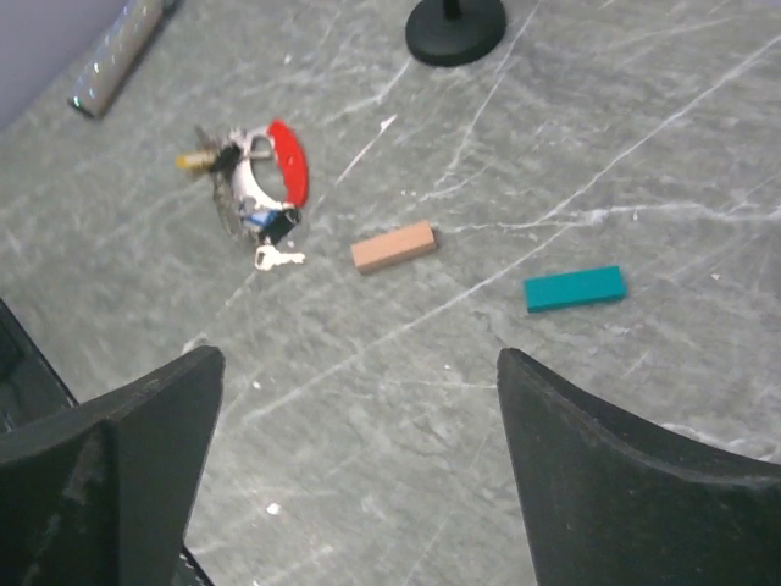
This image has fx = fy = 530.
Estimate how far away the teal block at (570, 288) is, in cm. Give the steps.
True span ≈ 7.5 cm
Endpoints: (525, 296), (623, 281)
Span in the image = sqrt((623 - 525)^2 + (296 - 281)^2) = 99 px
Distance = focal length * true span / span in the image = 530 * 7.5 / 99 = 40.2 cm
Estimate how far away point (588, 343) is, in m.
0.413
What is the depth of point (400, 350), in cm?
45.3
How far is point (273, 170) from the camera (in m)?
0.575
